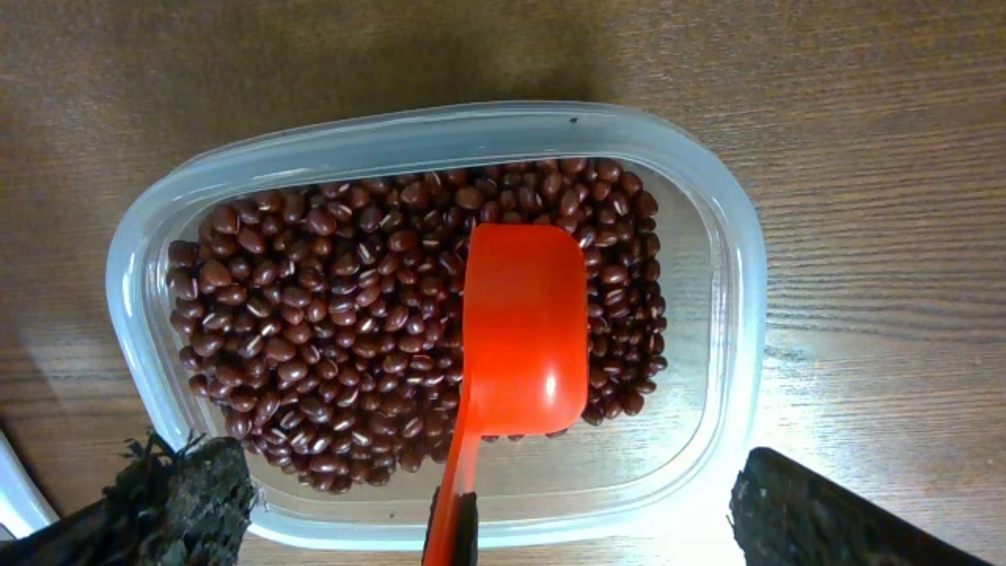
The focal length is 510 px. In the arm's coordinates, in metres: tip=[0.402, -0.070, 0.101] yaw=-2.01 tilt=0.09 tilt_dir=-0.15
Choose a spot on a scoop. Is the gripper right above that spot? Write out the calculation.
Scoop: at (525, 277)
Spot straight below the gripper: (502, 383)
Gap right in the image ≈ 0.005 m
Gap up in the image ≈ 0.024 m
Image right, in the arm's axes = (cos(yaw), sin(yaw)) = (cos(-2.01), sin(-2.01)) = (-0.425, -0.905)
Image up, in the arm's axes = (-sin(yaw), cos(yaw)) = (0.905, -0.425)
Move = gap right × image right + gap up × image up = 0.005 × (-0.425, -0.905) + 0.024 × (0.905, -0.425) = (0.020, -0.015) m
Goal = tip + move = (0.402, -0.070) + (0.020, -0.015) = (0.422, -0.085) m
Length of the move = √(0.020² + (-0.015)²) = 0.025 m
Lined up (within 0.02 m)? 0.025 ≥ 0.02, so no
